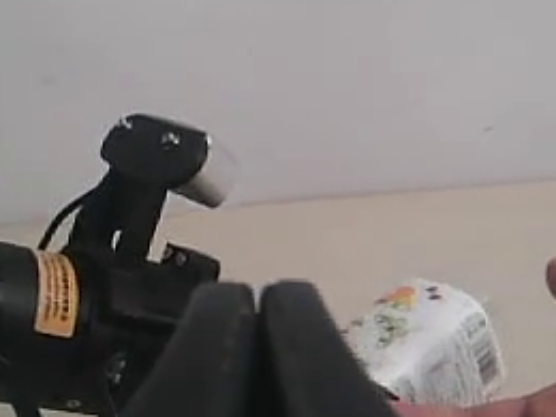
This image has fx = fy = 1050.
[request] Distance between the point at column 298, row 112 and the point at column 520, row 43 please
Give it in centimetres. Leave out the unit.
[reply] 16.5
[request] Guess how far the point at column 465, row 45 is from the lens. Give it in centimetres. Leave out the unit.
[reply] 70.3
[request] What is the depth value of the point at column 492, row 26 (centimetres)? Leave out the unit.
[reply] 69.2
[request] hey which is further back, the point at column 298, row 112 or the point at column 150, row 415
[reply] point at column 298, row 112
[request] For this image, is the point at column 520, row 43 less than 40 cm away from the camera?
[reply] no
